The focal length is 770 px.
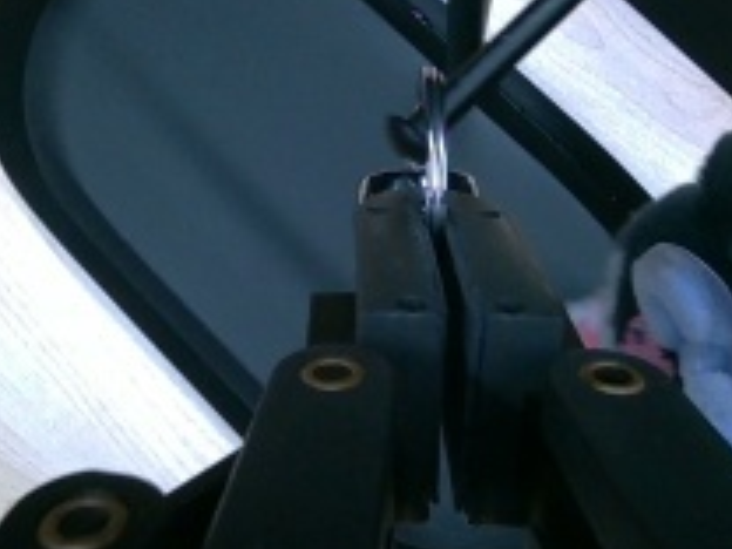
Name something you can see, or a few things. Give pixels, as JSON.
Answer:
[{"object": "small metal key ring", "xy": [431, 139]}, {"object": "thin black peg", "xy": [526, 26]}]

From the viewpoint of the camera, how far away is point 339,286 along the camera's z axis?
28.5 cm

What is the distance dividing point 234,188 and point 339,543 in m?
0.247

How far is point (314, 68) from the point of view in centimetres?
28.9

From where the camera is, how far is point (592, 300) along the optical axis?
0.908 ft

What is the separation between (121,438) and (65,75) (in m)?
0.143

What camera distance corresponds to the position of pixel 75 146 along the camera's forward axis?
297mm

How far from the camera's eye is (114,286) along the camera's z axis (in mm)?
294

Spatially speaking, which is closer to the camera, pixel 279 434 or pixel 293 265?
pixel 279 434

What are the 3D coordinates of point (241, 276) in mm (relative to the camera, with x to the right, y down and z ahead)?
(-47, 0, 289)

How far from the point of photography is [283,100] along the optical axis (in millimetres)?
290

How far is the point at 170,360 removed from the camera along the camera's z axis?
291 millimetres

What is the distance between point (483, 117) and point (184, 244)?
12.3cm

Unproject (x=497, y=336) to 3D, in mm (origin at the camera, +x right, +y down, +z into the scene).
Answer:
(13, 6, 78)

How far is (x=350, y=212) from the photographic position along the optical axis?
28.6cm

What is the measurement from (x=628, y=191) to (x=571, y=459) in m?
0.226

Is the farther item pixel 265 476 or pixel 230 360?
pixel 230 360

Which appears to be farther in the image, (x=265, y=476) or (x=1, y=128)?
(x=1, y=128)
